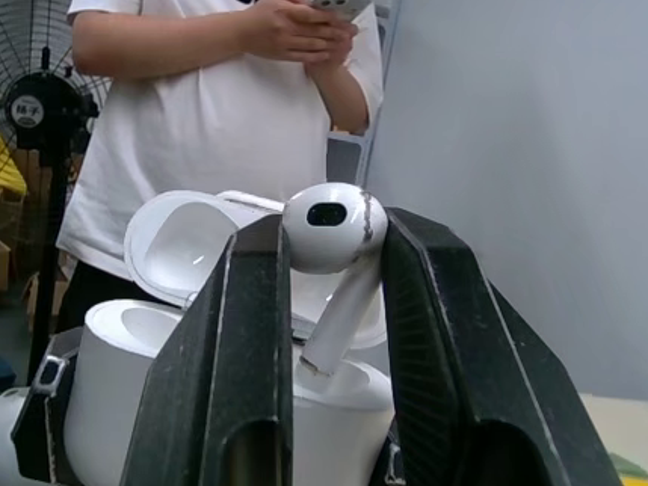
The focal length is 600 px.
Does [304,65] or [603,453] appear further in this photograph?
[304,65]

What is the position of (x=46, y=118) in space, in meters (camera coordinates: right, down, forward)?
(-0.534, -0.240, 1.102)

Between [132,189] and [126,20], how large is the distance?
257 mm

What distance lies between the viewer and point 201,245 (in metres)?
0.143

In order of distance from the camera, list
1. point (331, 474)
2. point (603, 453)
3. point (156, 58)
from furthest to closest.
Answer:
point (156, 58) > point (331, 474) > point (603, 453)

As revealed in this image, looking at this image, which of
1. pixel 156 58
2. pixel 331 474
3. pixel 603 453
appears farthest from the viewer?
pixel 156 58

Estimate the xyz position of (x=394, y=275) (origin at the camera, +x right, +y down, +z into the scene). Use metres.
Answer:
(0.010, 0.005, 0.089)

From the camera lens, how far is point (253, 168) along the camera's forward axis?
3.039 feet

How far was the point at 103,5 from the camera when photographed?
2.876ft

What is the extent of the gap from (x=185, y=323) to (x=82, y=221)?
0.936 meters

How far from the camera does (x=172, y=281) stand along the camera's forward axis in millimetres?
140

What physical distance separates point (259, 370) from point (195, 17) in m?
0.890

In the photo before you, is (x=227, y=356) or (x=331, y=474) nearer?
(x=227, y=356)

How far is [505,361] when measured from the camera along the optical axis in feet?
0.213

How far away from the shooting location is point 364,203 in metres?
0.098

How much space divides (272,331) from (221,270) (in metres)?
0.014

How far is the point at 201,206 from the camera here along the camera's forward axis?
0.139 metres

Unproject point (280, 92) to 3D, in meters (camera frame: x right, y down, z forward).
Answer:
(-0.070, -0.239, 0.927)

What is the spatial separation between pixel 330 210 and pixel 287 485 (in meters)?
0.048

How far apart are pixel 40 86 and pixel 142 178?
0.370 m

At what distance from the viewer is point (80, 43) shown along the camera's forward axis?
2.881ft

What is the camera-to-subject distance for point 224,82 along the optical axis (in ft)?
2.921

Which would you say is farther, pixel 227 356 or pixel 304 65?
pixel 304 65
